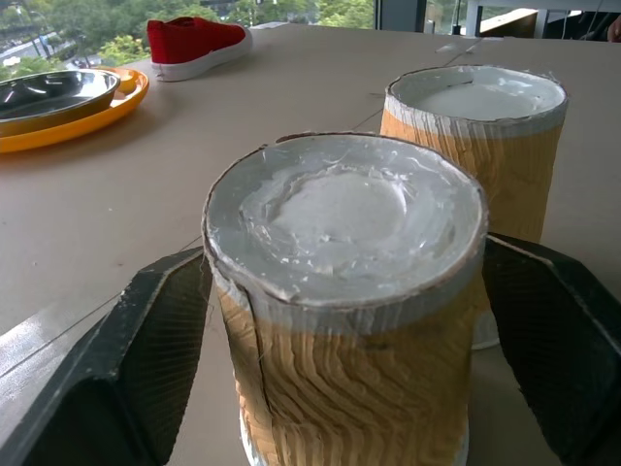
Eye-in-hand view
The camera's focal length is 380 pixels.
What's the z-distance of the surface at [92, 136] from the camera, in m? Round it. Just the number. 0.35
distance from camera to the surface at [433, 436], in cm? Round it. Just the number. 8
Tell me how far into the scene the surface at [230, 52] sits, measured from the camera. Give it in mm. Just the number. 518
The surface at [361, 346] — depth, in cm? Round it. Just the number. 6
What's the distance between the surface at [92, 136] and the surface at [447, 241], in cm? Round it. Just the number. 37
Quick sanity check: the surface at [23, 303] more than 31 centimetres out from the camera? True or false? false
